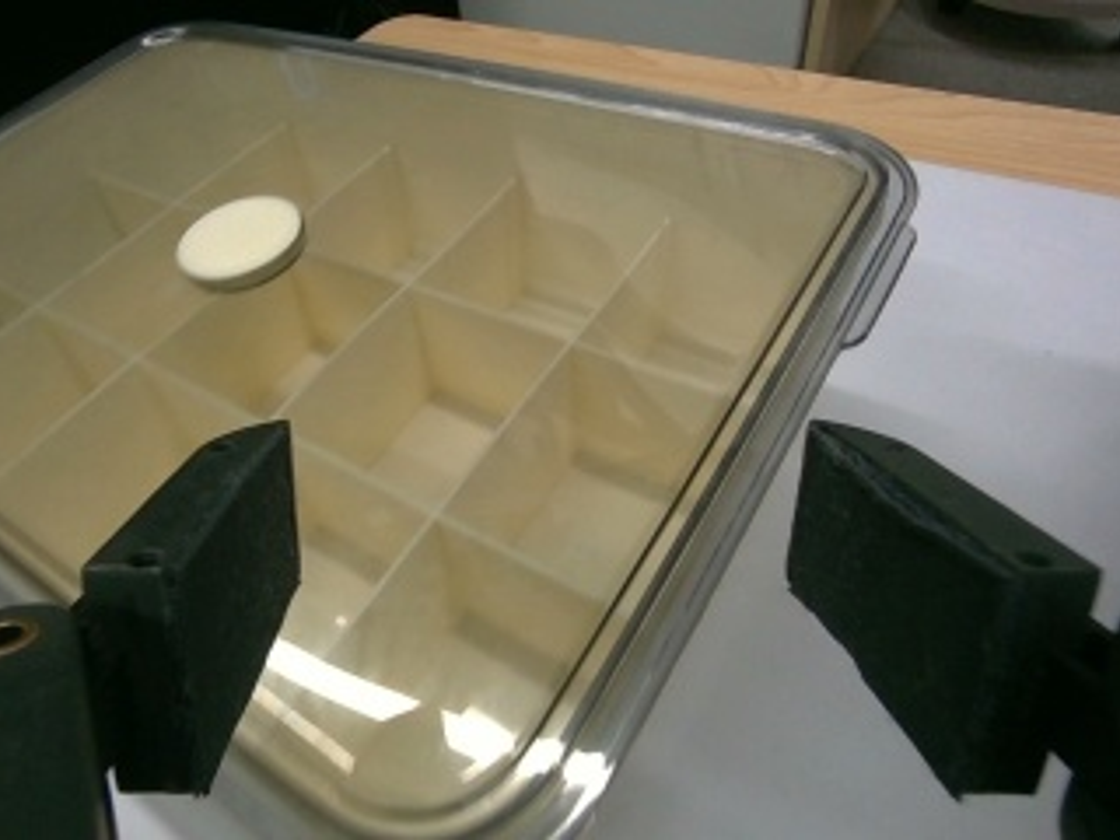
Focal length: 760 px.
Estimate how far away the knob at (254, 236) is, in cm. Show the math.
Physical span ≈ 3.4 cm
Edge pixels: (186, 271), (302, 213)
Span in pixels = √((302 − 186)² + (271 − 213)²) = 130 px
Depth = focal length × physical span ÷ span in pixels = 760 × 3.4 ÷ 130 = 19.9 cm
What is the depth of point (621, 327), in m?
0.234
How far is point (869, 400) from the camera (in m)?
0.240
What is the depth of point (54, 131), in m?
0.294
